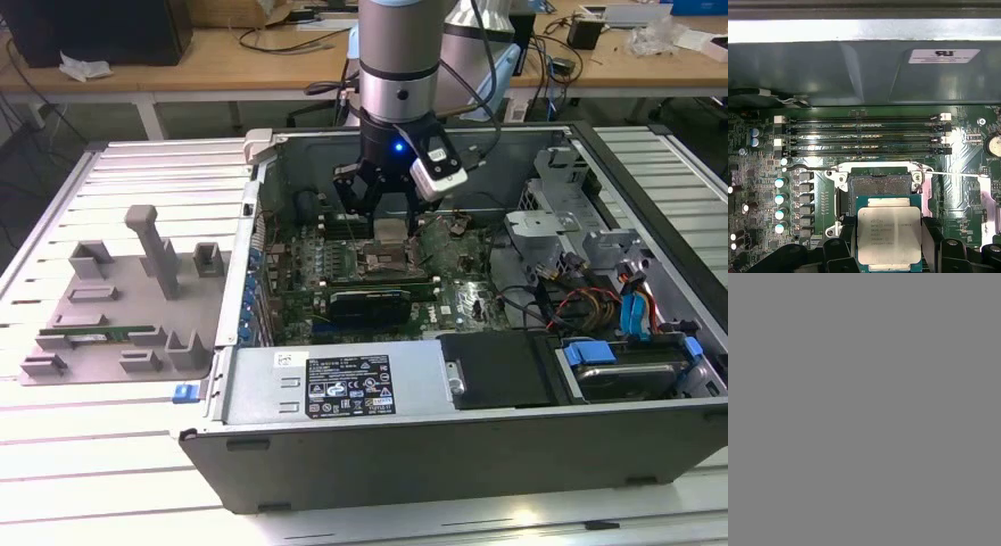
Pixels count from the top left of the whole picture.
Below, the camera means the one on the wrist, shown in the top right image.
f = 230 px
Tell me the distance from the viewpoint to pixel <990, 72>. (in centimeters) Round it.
Somewhere near 13cm.
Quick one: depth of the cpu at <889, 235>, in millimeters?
Its depth is about 150mm.
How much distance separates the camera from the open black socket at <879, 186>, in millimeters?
The depth is 209mm.
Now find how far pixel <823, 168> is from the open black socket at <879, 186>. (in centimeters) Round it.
I get 6cm.
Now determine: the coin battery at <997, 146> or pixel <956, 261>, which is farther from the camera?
The coin battery at <997, 146> is the farther one.
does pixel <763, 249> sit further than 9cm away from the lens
yes
